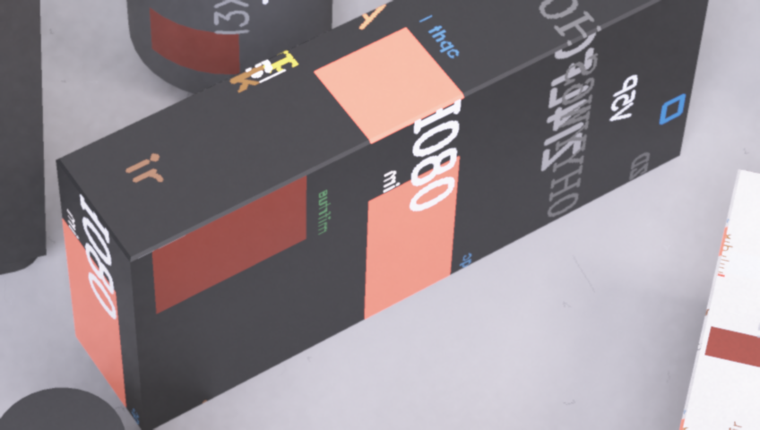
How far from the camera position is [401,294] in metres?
0.766

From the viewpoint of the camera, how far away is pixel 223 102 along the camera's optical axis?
27.80 inches

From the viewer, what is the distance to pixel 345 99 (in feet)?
2.322

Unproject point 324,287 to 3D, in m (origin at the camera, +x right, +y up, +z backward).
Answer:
(-0.015, -0.020, -0.739)

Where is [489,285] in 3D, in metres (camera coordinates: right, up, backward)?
(0.031, -0.020, -0.774)

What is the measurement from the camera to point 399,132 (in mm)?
704

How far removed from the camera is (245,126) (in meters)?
0.701

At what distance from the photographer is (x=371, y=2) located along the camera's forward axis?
837 mm

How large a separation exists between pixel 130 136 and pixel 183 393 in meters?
0.079

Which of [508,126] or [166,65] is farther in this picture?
[166,65]

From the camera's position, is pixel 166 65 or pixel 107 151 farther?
pixel 166 65

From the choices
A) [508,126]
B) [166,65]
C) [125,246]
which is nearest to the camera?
[125,246]

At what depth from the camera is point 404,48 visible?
0.719 meters

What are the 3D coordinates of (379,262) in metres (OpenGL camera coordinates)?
(0.000, -0.013, -0.746)

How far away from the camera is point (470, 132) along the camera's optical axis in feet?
2.377

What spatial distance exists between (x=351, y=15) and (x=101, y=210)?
0.173 metres

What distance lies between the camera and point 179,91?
814 mm

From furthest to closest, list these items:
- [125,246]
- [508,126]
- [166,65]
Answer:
1. [166,65]
2. [508,126]
3. [125,246]

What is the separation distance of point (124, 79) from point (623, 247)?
160 mm

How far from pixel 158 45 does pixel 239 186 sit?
0.119 meters

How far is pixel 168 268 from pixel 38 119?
0.052m

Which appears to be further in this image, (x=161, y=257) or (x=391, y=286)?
(x=391, y=286)

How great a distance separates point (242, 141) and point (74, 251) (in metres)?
0.057
